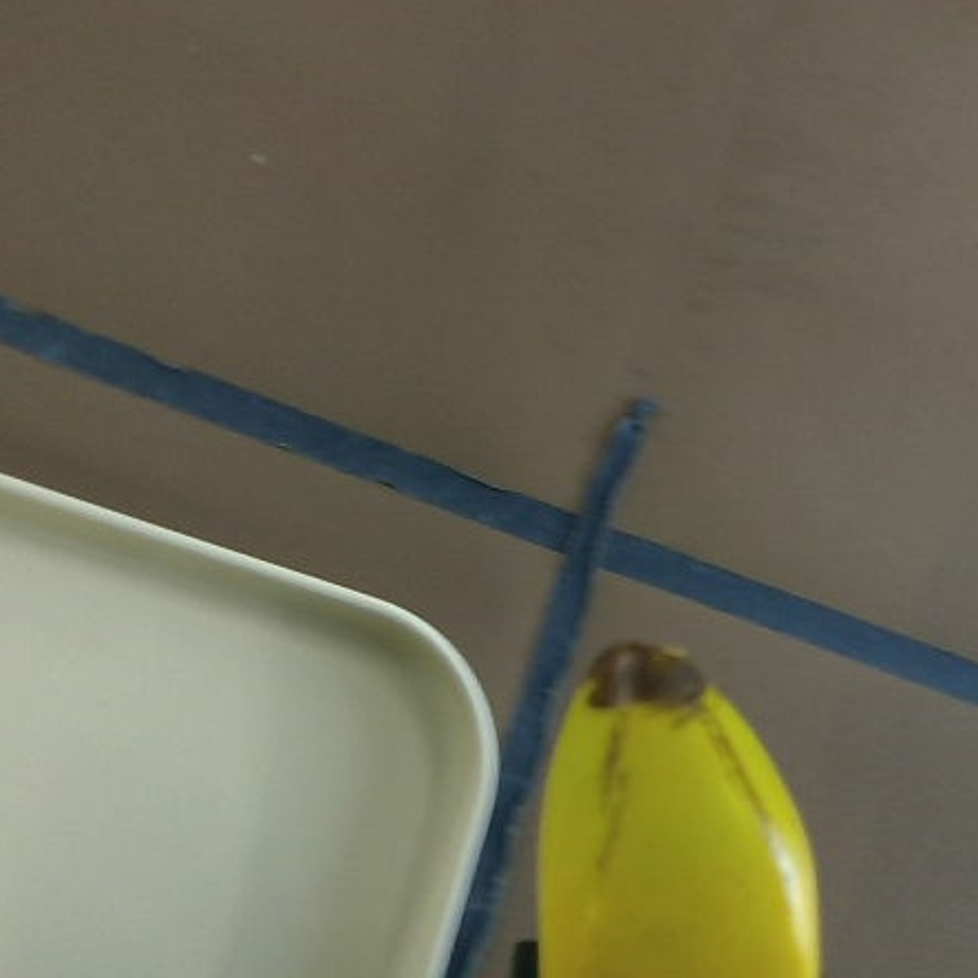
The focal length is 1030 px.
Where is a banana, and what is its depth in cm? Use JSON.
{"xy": [676, 873], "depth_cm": 12.7}
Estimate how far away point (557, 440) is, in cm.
24.4
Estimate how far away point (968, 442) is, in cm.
26.4
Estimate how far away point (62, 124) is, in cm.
23.4
